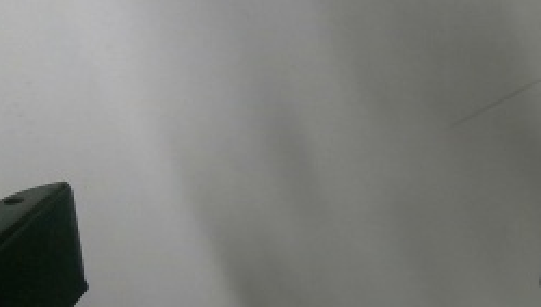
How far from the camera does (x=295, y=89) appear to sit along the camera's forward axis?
16.2cm

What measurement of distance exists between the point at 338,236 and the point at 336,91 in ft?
0.164

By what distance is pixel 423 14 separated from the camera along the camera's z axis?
0.164 m

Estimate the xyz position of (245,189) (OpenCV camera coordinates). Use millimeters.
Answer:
(-8, 12, 161)

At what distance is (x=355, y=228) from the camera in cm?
16.2

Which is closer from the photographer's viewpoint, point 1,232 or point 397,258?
point 1,232

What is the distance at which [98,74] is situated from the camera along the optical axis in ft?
0.524

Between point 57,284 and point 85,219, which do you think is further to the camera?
point 85,219

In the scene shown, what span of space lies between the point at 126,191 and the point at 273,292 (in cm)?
6.1

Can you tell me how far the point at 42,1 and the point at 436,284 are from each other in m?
0.165

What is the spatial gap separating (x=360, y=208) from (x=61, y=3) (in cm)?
12.2

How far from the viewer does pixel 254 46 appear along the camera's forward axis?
16.2 cm

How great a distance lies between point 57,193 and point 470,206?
0.135 m

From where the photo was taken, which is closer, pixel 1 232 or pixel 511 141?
pixel 1 232

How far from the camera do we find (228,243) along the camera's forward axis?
16.0cm

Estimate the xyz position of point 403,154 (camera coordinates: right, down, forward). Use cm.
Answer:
(4.6, 0.1, 16.3)

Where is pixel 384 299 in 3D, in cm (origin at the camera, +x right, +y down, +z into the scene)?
(4.0, 5.1, 16.2)

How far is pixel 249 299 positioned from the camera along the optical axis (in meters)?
0.160

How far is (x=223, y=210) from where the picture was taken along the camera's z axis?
0.161m

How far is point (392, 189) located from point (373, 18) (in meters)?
0.059

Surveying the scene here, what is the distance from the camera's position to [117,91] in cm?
16.0
